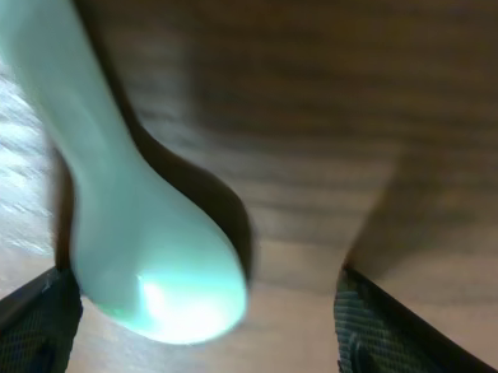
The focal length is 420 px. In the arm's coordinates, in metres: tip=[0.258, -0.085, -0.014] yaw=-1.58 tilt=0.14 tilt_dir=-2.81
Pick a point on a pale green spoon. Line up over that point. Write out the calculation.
Pale green spoon: at (156, 261)
Spot straight below the gripper: (200, 301)
Error right in the picture ≈ -0.009 m
Error up in the picture ≈ 0.015 m
Picture right, in the arm's axes = (cos(yaw), sin(yaw)) = (cos(-1.58), sin(-1.58)) = (-0.009, -1.000)
Picture up, in the arm's axes = (-sin(yaw), cos(yaw)) = (1.000, -0.009)
Move = error right × picture right + error up × picture up = -0.009 × (-0.009, -1.000) + 0.015 × (1.000, -0.009) = (0.015, 0.009) m
New position = tip + move = (0.258, -0.085) + (0.015, 0.009) = (0.273, -0.076) m
Distance to move = √(0.015² + 0.009²) = 0.017 m
Lined up before moving (within 0.02 m)? 0.017 < 0.02, so yes
